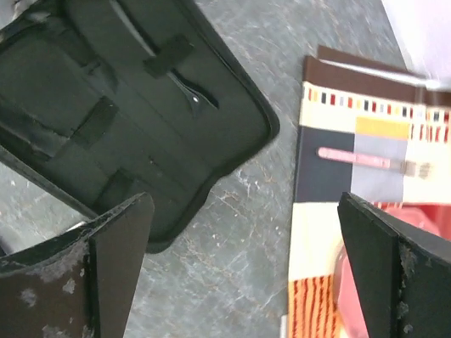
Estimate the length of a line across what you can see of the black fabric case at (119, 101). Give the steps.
Actual size ≈ 22.3 cm
Endpoints: (27, 9), (208, 191)
Size in pixels = √((208 - 27)² + (191 - 9)²) = 257 px
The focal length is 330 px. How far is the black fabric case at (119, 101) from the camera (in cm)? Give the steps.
Depth = focal length × actual size / size in pixels = 330 × 22.3 / 257 = 28.6 cm
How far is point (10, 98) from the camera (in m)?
0.26
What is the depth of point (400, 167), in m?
0.47
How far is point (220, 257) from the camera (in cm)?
36.2
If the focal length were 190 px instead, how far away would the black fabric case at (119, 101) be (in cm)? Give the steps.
Depth = focal length × actual size / size in pixels = 190 × 22.3 / 257 = 16.5 cm
